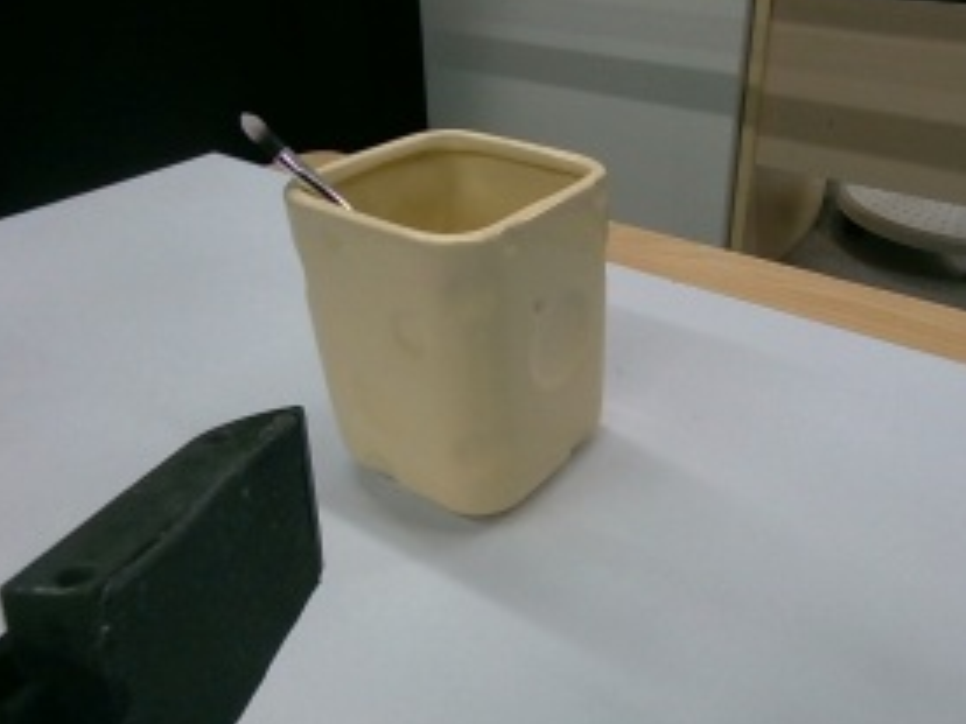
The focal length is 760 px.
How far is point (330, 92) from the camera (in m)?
1.438
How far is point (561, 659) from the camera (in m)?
0.222
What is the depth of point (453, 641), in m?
0.227
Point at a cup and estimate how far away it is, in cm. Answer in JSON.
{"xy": [449, 313], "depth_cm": 21.3}
